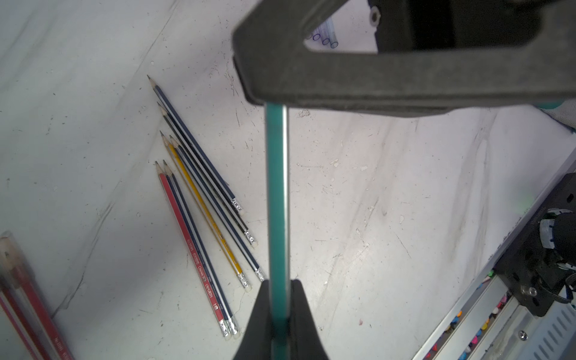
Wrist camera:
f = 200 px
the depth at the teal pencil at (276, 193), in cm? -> 6.0 cm or so.
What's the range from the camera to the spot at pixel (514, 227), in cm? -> That's 27.2 cm.
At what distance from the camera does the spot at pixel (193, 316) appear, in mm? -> It's roughly 202 mm from the lens.
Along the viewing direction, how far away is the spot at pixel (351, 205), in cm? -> That's 24.5 cm.
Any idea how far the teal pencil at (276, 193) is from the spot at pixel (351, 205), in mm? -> Around 204 mm.
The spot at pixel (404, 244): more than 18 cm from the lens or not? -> Yes.
